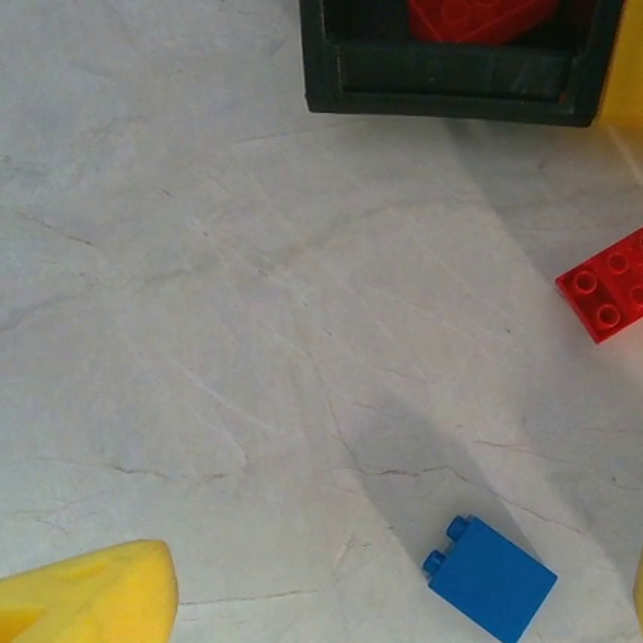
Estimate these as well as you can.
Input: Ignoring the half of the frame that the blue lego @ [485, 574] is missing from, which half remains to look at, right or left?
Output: Right
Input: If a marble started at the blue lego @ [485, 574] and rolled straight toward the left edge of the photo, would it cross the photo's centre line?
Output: Yes
